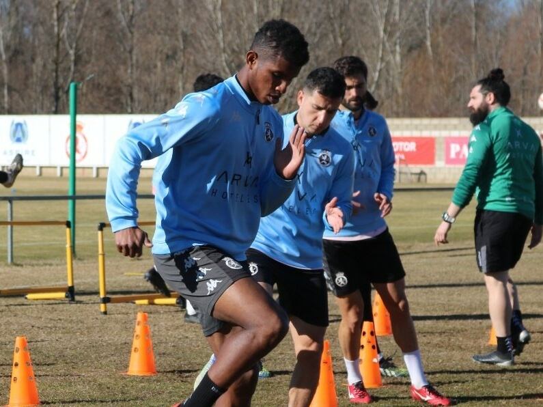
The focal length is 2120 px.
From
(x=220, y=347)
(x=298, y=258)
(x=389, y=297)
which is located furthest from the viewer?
(x=389, y=297)

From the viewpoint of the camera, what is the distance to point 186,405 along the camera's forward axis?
9469mm

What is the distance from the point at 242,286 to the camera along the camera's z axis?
949cm

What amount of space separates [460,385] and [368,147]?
6.10 ft

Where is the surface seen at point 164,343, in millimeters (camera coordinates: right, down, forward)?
(-934, 1225, 18609)

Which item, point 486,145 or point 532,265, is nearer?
point 486,145

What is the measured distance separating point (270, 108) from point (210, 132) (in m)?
1.09

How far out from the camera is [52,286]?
26.0 m

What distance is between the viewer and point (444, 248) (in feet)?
123

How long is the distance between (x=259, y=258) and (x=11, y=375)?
3.63 meters

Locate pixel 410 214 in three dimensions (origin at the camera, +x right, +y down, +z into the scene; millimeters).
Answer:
(3460, 264, 52969)

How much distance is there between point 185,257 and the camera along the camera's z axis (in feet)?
32.4

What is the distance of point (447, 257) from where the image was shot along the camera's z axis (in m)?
34.1

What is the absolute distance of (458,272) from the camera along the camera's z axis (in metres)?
30.1

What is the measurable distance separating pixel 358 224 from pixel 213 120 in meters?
5.33

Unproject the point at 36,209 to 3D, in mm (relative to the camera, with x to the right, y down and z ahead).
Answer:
(-5961, 147, 53844)

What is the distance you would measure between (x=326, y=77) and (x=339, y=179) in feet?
2.38

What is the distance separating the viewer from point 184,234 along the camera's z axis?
9.93 meters

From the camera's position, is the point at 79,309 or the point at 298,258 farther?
the point at 79,309

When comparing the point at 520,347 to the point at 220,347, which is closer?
the point at 220,347

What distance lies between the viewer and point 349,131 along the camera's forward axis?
50.3 ft

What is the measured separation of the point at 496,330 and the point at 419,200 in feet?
152

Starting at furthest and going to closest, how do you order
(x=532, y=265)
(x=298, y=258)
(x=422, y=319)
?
1. (x=532, y=265)
2. (x=422, y=319)
3. (x=298, y=258)
